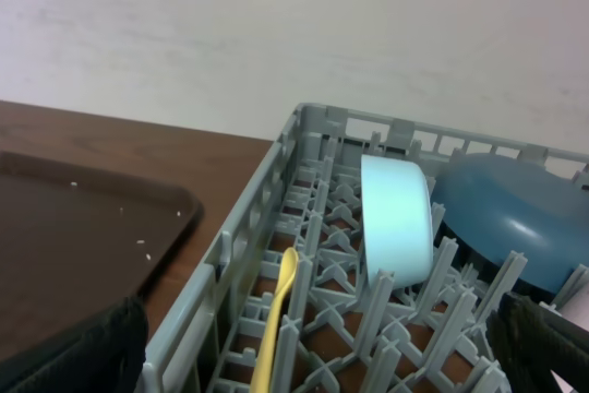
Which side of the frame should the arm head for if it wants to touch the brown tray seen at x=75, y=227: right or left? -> left
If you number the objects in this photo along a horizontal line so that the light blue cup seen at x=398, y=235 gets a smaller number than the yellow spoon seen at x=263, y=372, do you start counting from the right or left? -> right
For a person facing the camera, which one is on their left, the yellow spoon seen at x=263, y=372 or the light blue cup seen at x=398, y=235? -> the light blue cup
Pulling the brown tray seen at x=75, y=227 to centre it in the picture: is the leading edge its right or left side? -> right
